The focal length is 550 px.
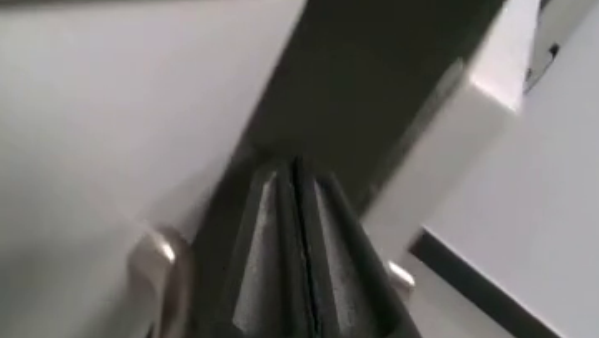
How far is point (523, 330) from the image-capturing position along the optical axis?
3.732ft

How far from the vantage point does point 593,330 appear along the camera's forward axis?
1065 mm

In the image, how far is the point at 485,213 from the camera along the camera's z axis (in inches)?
43.39

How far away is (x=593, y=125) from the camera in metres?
0.956

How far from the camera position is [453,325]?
3.713ft

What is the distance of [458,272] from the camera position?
3.856 ft

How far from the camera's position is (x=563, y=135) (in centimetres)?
98.6

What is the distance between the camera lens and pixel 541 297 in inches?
43.19
